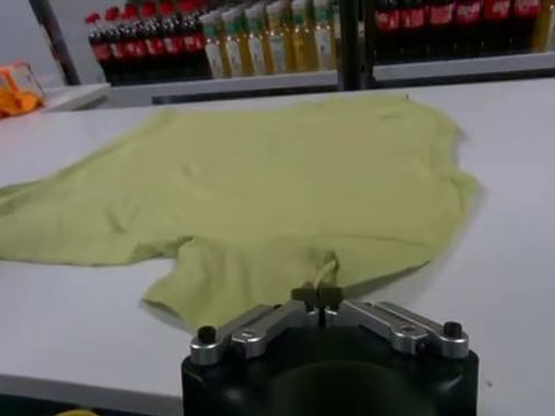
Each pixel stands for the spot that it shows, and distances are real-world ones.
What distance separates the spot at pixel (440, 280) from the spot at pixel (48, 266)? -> About 0.332 m.
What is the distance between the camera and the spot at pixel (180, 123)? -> About 0.645 m.
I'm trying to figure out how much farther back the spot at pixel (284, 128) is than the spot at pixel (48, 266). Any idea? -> About 0.208 m.
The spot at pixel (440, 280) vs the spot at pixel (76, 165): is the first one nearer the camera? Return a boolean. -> True
